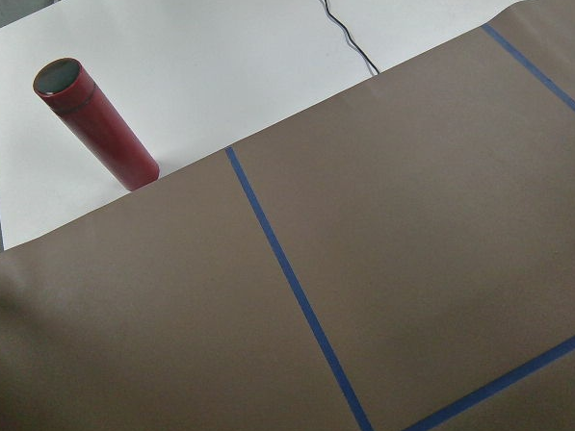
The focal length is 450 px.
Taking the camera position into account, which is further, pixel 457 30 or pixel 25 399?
pixel 457 30

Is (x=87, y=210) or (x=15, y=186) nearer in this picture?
(x=87, y=210)

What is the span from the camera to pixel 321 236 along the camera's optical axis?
0.519m

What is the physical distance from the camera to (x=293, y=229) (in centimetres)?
53.0

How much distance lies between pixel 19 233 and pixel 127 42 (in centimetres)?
43.2

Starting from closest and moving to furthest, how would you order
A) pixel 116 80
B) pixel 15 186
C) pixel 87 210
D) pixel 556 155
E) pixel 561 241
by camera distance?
pixel 561 241 < pixel 556 155 < pixel 87 210 < pixel 15 186 < pixel 116 80

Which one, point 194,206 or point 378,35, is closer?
point 194,206

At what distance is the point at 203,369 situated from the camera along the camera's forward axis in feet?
1.544

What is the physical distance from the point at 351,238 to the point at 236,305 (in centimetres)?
15.0

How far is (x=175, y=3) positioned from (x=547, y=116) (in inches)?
29.79

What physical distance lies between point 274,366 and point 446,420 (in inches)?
6.71

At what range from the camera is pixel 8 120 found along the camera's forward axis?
86.2 cm

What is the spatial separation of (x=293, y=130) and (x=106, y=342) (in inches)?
13.55

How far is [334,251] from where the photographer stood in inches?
20.01

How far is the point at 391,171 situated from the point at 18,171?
0.652 metres

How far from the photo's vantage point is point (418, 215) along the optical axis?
51.1 cm

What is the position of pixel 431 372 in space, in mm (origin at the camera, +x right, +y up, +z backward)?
(139, -152, -431)

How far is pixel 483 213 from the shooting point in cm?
49.7

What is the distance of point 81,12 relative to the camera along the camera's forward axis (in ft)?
3.228

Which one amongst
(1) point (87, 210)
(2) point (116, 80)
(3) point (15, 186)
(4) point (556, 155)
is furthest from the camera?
(2) point (116, 80)

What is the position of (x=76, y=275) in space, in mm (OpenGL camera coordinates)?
(-258, -74, -552)

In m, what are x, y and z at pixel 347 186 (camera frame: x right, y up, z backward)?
(0.073, 0.036, -0.545)

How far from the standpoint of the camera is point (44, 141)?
2.689ft
